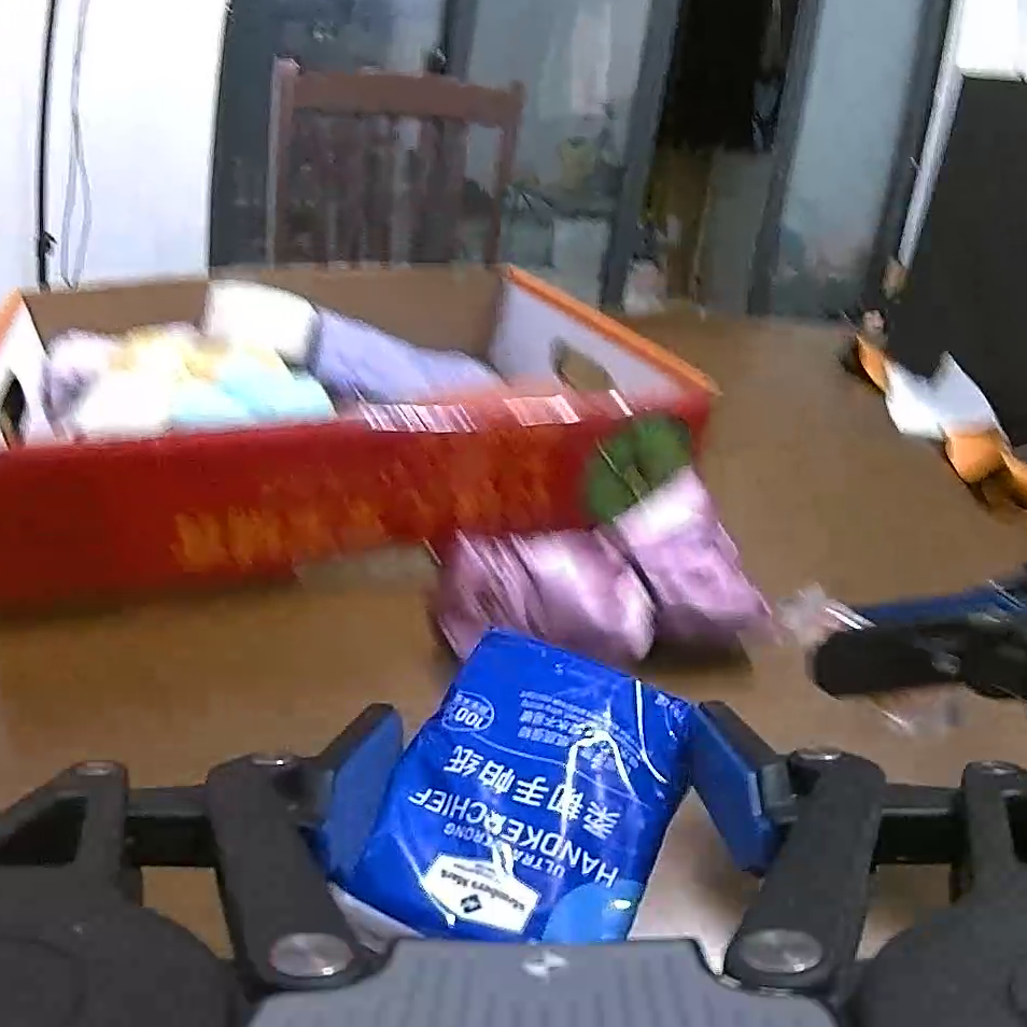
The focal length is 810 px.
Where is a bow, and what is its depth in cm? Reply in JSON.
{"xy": [596, 575], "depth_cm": 27.5}
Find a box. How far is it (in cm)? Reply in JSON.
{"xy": [295, 505], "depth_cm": 29.0}
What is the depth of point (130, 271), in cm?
166.2
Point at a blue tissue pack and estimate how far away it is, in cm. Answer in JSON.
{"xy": [526, 806], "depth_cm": 12.9}
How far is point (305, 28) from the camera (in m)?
1.658
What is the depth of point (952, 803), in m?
0.090
